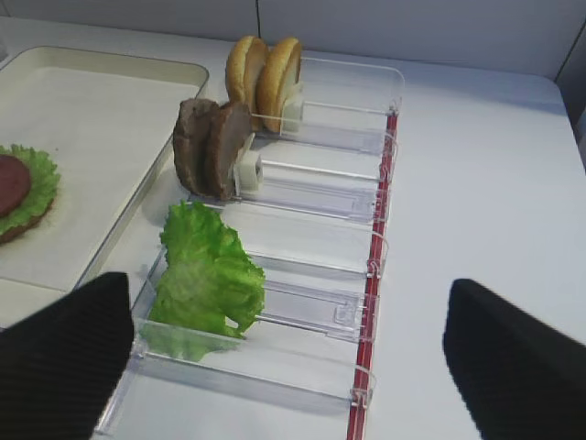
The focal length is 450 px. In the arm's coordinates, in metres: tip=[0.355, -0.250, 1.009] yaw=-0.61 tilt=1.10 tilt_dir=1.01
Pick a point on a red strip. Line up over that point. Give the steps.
Red strip: pixel (357, 421)
Spot straight below the gripper: below the picture
Gap right in the picture ≈ 0.025 m
Gap up in the picture ≈ 0.031 m
Picture right, in the arm's axes = (cos(yaw), sin(yaw)) = (cos(-0.61), sin(-0.61)) = (0.820, -0.573)
Picture up, in the arm's axes = (-sin(yaw), cos(yaw)) = (0.573, 0.820)
Move = gap right · picture right + gap up · picture up = 0.025 · (0.820, -0.573) + 0.031 · (0.573, 0.820) = (0.038, 0.011) m
Goal = tip + move = (0.355, -0.250) + (0.038, 0.011) = (0.393, -0.239) m
Distance to move = √(0.038² + 0.011²) = 0.040 m
Lined up to begin with (within 0.02 m)? 0.040 ≥ 0.02, so no
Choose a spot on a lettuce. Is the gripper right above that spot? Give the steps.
Lettuce: pixel (211, 284)
Spot straight below the gripper: below the picture
Gap right in the picture ≈ -0.071 m
Gap up in the picture ≈ 0.102 m
Picture right, in the arm's axes = (cos(yaw), sin(yaw)) = (cos(-0.61), sin(-0.61)) = (0.820, -0.573)
Picture up, in the arm's axes = (-sin(yaw), cos(yaw)) = (0.573, 0.820)
Move = gap right · picture right + gap up · picture up = -0.071 · (0.820, -0.573) + 0.102 · (0.573, 0.820) = (0.000, 0.124) m
Goal = tip + move = (0.355, -0.250) + (0.000, 0.124) = (0.355, -0.126) m
Distance to move = √(0.000² + 0.124²) = 0.124 m
Lined up (within 0.02 m)? 0.124 ≥ 0.02, so no
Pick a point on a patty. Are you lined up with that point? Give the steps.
Patty: pixel (15, 174)
Spot straight below the gripper: below the picture
Gap right in the picture ≈ -0.273 m
Gap up in the picture ≈ 0.236 m
Picture right, in the arm's axes = (cos(yaw), sin(yaw)) = (cos(-0.61), sin(-0.61)) = (0.820, -0.573)
Picture up, in the arm's axes = (-sin(yaw), cos(yaw)) = (0.573, 0.820)
Move = gap right · picture right + gap up · picture up = -0.273 · (0.820, -0.573) + 0.236 · (0.573, 0.820) = (-0.089, 0.350) m
Goal = tip + move = (0.355, -0.250) + (-0.089, 0.350) = (0.266, 0.100) m
Distance to move = √((-0.089)² + 0.350²) = 0.361 m
Lined up (within 0.02 m)? 0.361 ≥ 0.02, so no
